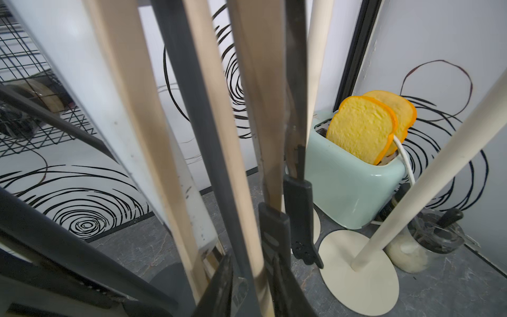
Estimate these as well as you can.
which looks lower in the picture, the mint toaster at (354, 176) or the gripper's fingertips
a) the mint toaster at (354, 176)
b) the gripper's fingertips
b) the gripper's fingertips
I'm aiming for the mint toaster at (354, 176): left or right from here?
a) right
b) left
a) right
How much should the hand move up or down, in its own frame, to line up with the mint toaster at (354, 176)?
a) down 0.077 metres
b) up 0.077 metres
a) down 0.077 metres
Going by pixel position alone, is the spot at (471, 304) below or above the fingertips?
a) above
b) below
b) below
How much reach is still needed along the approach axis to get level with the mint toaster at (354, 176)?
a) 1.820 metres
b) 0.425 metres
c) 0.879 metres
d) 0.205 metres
d) 0.205 metres
